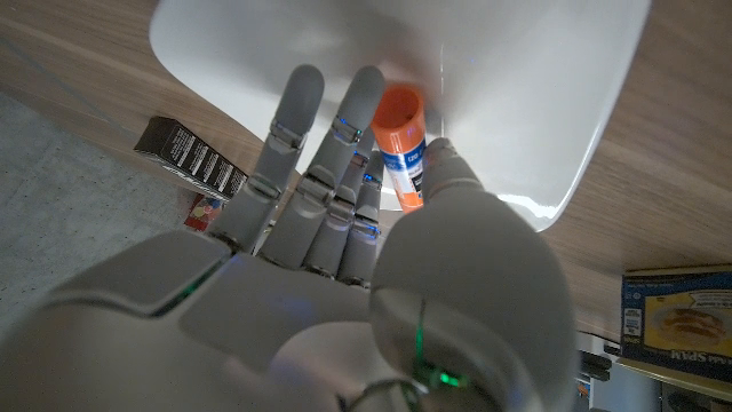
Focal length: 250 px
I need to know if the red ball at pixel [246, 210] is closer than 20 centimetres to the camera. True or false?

not in view

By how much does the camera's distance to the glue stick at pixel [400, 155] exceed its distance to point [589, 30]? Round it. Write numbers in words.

four centimetres

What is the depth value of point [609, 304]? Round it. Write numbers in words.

thirty-nine centimetres

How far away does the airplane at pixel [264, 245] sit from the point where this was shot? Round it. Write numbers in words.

can't see any airplane

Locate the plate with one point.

[515, 92]

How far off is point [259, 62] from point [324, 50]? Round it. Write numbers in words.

four centimetres

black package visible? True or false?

true

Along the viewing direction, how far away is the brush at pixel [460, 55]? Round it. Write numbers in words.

no brush in this image

